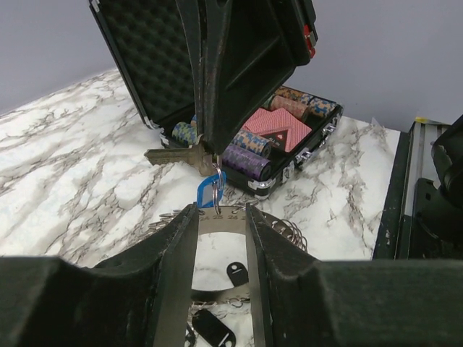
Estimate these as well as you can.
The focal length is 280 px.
forward gap from fingertips along the approach axis to the red card pack at pixel x=277, y=126 (meters):
0.31
the red card pack at pixel x=277, y=126 lateral side vs the fingertips:
right
the key at pixel x=193, y=155 separation from fingertips (meters):
0.04
